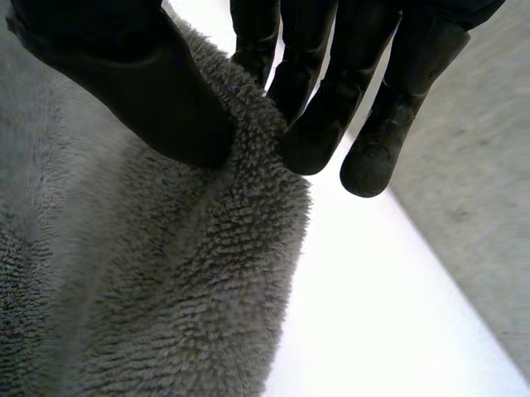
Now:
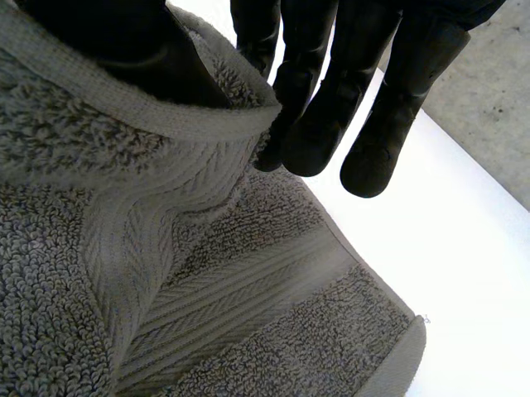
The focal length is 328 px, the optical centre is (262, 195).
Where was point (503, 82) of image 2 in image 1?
[469, 188]
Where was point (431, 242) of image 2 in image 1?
[379, 355]
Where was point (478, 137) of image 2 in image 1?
[440, 234]
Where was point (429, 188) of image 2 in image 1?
[386, 289]
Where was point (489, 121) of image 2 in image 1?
[452, 220]
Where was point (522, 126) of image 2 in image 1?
[481, 233]
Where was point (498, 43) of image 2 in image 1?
[467, 151]
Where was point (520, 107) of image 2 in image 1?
[480, 215]
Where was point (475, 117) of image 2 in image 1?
[440, 214]
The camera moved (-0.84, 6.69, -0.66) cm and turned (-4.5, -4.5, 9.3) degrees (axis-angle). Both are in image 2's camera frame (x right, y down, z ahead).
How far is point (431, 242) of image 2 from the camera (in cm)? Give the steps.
Match in image 1: (379, 355)
Lens distortion: small
Without the rotation = (379, 355) rotated by (4.5, 4.5, -9.3) degrees = (427, 306)
Parallax in y = 306 - 242 = 64 px
Pixels from centre = 306 - 195 = 111 px
Depth = (focal length · move down - pixels from centre · move ahead) / parallax = (328 · 6.69 - 111 · (-0.66)) / 64 = (2194.32 - (-73.26)) / 64 = 2267.58 / 64 = 35.4 cm
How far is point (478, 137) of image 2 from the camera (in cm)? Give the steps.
Match in image 1: (440, 234)
Lens distortion: small
Without the rotation = (440, 234) rotated by (4.5, 4.5, -9.3) degrees = (476, 177)
Parallax in y = 177 - 137 = 40 px
Pixels from centre = 177 - 195 = -18 px
Depth = (focal length · move down - pixels from centre · move ahead) / parallax = (328 · 6.69 - (-18) · (-0.66)) / 40 = (2194.32 - 11.88) / 40 = 2182.44 / 40 = 54.6 cm
